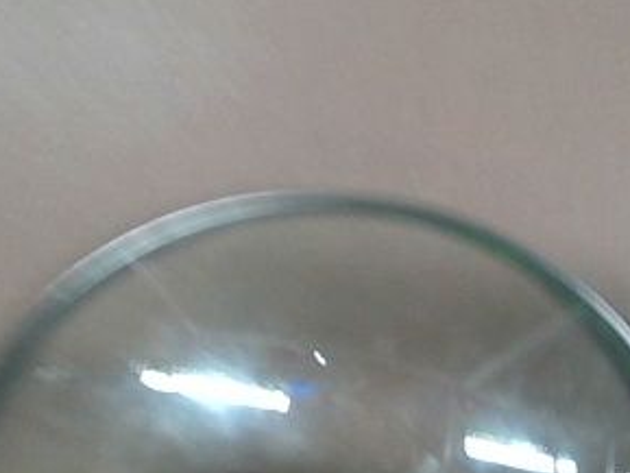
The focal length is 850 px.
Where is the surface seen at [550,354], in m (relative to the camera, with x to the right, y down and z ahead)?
(0.073, 0.036, 0.259)

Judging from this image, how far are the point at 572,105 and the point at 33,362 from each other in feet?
0.592

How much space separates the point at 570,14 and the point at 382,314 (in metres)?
0.108

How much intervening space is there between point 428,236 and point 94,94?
10.8cm

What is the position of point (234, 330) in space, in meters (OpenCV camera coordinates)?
(-0.024, 0.028, 0.256)

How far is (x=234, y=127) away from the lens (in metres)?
0.254

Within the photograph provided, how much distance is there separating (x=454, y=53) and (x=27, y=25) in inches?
4.99

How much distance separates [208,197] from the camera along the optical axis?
25.5 centimetres

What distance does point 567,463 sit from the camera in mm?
260

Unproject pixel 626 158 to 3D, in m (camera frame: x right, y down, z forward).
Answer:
(0.096, -0.024, 0.257)

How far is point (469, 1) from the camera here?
0.830ft

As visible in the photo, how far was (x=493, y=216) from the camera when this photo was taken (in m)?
0.257

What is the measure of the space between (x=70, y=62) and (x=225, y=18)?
0.047 m

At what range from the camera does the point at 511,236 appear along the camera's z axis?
0.844ft

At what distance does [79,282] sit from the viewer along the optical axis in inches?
10.04

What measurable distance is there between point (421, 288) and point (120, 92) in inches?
4.23

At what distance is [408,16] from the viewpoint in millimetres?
253

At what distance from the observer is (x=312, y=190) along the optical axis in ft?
0.837
